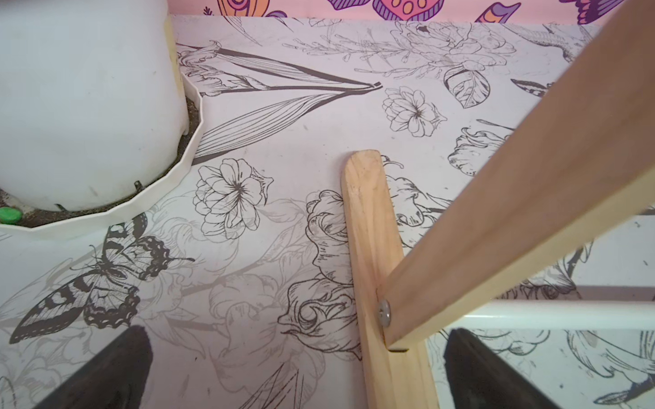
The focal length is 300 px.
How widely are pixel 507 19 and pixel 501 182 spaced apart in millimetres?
472

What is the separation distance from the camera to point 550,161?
0.07 m

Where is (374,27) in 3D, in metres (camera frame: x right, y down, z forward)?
(0.056, -0.207, 0.365)

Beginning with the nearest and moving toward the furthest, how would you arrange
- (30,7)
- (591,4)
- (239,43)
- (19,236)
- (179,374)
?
(30,7), (179,374), (19,236), (239,43), (591,4)

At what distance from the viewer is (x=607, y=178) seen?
0.204 ft

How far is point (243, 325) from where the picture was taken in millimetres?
165

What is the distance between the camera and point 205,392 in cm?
14.7

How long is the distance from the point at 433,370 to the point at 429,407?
0.071 feet

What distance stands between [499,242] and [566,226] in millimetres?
18

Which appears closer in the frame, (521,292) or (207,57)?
(521,292)

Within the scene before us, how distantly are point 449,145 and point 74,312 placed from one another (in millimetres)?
280

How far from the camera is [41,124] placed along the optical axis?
127 millimetres

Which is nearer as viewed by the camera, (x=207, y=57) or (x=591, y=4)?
(x=207, y=57)

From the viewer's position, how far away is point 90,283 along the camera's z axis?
0.539ft

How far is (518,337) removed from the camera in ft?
0.60

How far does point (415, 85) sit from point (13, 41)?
0.981ft

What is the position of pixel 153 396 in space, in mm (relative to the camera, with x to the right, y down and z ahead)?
(-83, 84, 143)

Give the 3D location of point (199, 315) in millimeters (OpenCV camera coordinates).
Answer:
(-71, 56, 164)

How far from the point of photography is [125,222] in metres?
0.19

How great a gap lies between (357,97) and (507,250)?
0.23 m

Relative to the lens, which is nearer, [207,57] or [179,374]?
[179,374]

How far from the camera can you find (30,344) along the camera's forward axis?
145 mm

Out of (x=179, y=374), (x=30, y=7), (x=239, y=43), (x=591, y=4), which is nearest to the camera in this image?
(x=30, y=7)
